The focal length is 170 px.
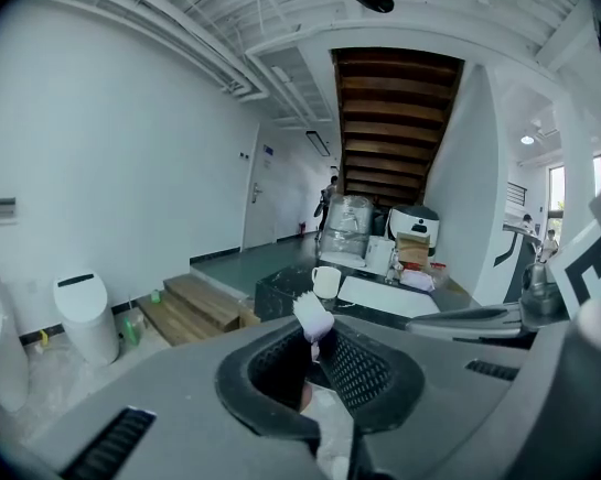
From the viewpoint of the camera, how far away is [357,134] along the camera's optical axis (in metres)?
1.988

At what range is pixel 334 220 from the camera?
2032 mm

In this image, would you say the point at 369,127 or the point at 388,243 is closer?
the point at 388,243

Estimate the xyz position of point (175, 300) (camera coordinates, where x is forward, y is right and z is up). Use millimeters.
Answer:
(1544, -1352, -652)

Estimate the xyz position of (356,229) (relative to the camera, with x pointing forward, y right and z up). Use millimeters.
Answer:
(1928, 676, 125)

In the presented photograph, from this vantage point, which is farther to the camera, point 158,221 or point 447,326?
point 158,221

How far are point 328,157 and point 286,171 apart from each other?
7.772 feet

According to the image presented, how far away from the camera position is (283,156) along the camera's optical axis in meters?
3.325

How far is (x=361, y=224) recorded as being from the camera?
6.309 ft

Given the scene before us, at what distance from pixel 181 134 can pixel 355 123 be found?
215.3 centimetres

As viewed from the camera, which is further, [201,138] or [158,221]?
[201,138]

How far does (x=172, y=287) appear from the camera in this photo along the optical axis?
1.580 m

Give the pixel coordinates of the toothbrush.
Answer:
[313, 316]

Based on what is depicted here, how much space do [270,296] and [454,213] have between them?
195.6 cm

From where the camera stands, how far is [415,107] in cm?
137.5

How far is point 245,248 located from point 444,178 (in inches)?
129.43

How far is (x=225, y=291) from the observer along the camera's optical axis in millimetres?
1719

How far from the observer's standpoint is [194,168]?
1.739 meters

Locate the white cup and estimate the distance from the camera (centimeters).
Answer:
[325,282], 56.6 centimeters
